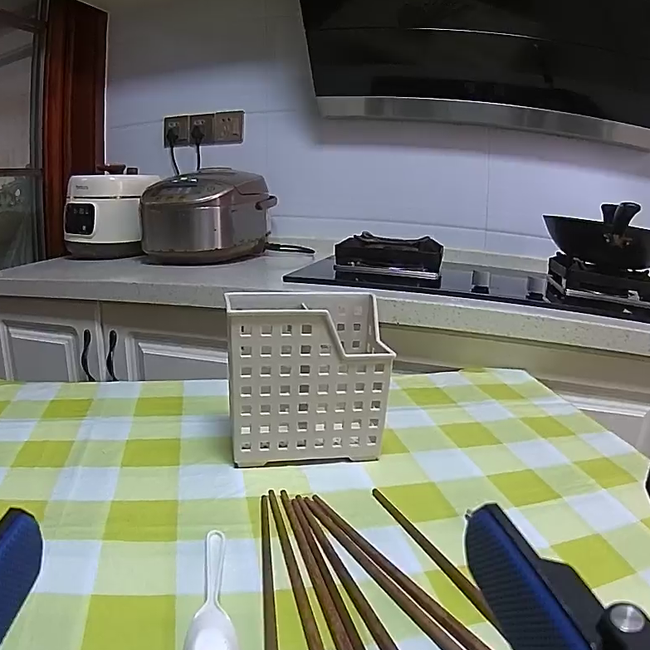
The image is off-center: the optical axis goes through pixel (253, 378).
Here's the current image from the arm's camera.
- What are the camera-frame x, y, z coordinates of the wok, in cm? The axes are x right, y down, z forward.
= [65.4, -23.2, 76.2]
